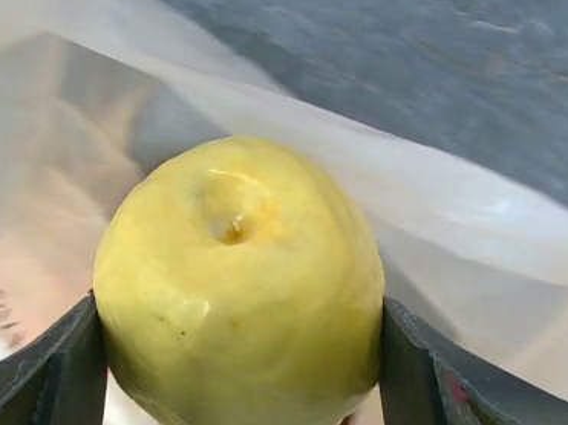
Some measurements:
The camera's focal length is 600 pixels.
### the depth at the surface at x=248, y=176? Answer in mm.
about 134mm

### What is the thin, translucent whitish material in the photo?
It looks like a plastic bag.

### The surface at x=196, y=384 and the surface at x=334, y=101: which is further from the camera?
the surface at x=334, y=101

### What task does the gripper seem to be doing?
Moving a fruit into or out of a bag

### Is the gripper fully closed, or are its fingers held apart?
Open, with its fingers apart

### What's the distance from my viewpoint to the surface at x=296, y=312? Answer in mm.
about 120mm

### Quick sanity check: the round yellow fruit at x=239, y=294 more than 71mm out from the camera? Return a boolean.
true

